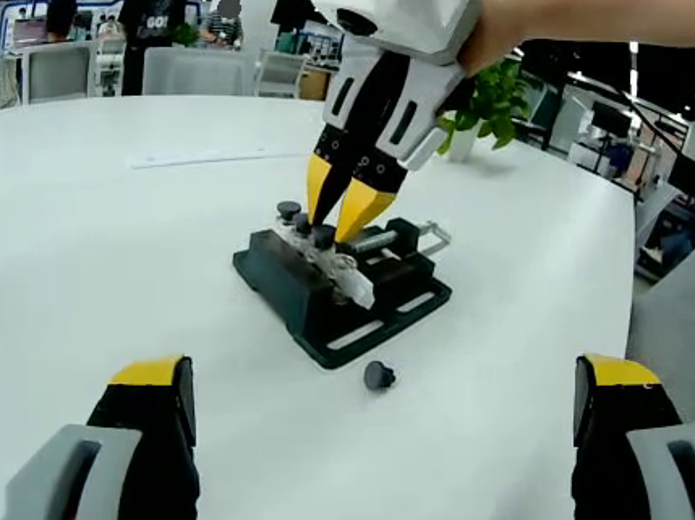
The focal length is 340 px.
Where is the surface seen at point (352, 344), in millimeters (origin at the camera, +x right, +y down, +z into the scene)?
(3, 59, 233)

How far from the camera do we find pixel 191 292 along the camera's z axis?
0.808ft

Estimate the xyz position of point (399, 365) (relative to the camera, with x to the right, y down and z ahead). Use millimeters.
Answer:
(35, 74, 230)

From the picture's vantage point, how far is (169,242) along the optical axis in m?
0.291

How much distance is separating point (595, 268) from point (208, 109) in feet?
3.027

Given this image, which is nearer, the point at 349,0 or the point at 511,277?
the point at 349,0

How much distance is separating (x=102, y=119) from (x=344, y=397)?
2.495ft

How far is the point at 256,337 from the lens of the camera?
0.226 meters

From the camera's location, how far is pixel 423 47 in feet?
0.464

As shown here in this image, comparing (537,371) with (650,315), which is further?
(650,315)

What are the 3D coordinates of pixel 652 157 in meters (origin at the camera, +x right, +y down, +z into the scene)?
(4.468, -1.334, 3.373)

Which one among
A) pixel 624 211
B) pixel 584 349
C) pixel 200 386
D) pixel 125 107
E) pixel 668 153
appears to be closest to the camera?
pixel 200 386

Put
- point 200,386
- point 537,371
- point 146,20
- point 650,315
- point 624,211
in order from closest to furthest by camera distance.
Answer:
point 200,386, point 537,371, point 650,315, point 624,211, point 146,20

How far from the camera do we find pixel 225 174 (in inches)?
17.84

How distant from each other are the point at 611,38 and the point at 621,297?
0.367 meters

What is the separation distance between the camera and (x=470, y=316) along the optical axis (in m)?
0.290

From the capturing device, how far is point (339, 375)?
215 mm

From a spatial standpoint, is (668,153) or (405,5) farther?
(668,153)

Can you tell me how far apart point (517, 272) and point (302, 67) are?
301.1 cm

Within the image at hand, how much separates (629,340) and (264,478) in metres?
0.406

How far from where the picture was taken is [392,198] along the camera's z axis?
202mm

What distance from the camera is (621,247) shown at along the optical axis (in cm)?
54.7

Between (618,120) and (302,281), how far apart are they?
15.674ft
